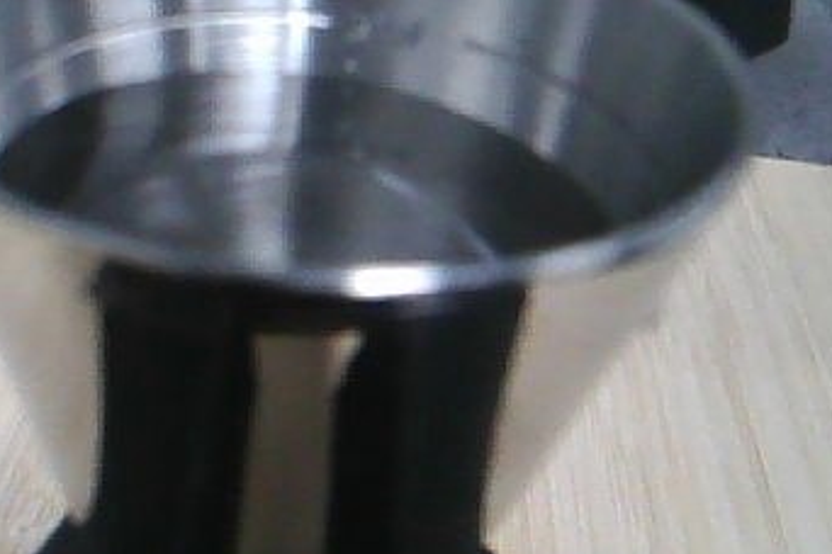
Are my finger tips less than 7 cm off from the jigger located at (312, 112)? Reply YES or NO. YES
